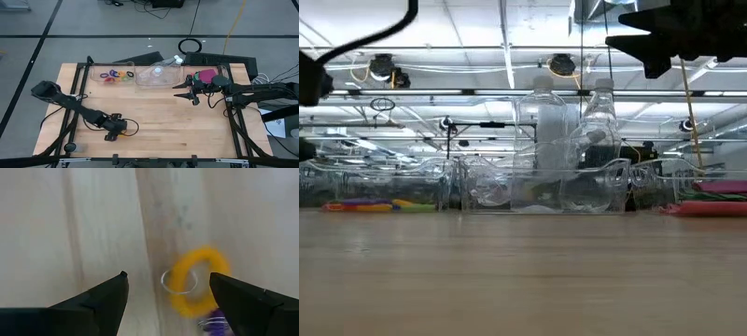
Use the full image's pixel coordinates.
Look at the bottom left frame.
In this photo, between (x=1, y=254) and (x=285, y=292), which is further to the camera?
(x=285, y=292)

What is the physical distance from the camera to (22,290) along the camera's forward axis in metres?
0.112

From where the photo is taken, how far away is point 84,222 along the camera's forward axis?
0.403 ft

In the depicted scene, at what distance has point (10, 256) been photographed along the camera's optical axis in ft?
0.368

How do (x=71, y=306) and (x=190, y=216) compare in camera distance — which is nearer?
(x=71, y=306)

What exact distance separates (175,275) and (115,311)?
6.2 cm

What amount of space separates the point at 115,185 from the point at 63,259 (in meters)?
0.075

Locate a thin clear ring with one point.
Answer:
[179, 282]

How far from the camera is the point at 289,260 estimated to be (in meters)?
0.153

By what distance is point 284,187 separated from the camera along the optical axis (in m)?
0.159

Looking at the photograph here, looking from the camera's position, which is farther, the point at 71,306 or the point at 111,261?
the point at 111,261

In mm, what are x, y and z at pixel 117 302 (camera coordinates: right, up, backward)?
(-20, -29, -90)

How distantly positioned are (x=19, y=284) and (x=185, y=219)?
14.3 centimetres

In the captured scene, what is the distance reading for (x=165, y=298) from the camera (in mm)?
129

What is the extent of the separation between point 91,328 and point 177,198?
12.1 cm

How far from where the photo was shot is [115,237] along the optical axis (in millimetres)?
126

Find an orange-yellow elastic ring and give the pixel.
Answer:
[198, 280]

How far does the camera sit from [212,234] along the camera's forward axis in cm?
14.1

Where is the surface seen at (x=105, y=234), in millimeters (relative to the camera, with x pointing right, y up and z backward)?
(-38, 16, -125)
